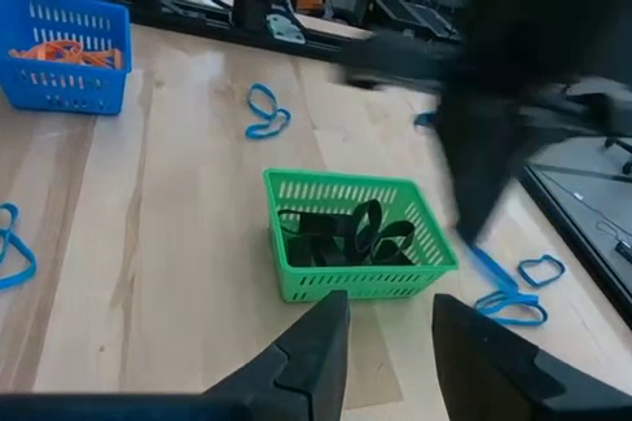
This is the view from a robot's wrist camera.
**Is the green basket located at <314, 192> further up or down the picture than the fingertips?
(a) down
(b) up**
(b)

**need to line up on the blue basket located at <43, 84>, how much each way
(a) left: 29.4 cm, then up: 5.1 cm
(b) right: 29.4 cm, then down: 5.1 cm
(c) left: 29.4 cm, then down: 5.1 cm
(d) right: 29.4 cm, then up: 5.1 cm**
(a)

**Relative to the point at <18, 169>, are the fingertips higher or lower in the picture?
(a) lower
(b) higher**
(a)

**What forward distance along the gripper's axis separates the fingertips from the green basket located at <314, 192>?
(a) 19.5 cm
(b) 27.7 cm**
(b)

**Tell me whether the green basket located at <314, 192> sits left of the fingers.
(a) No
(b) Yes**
(b)

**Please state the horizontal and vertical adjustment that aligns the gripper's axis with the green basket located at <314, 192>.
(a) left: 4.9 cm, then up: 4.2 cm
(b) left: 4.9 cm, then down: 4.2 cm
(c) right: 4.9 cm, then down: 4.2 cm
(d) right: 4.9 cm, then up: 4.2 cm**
(b)

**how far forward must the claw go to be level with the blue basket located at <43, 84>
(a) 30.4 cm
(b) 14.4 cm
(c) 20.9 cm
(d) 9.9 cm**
(a)

